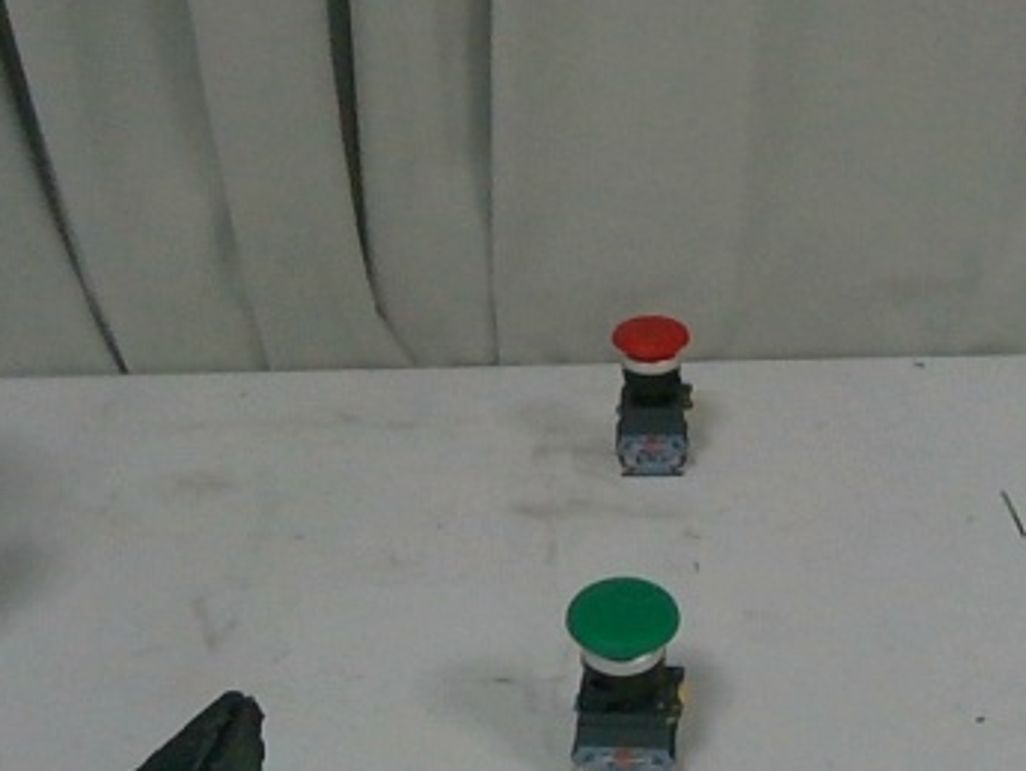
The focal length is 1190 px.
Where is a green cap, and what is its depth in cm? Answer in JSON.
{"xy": [620, 617], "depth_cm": 39.6}
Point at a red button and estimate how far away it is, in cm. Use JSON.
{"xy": [646, 340], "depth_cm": 57.6}
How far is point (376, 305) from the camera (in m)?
0.676
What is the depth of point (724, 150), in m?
0.612
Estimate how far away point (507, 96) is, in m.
0.583
